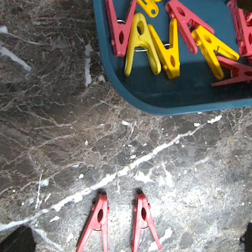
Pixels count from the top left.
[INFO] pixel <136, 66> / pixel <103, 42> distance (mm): 70
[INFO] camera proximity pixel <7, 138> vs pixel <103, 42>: pixel <103, 42>
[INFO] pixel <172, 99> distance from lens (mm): 213
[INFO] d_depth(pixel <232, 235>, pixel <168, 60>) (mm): 38
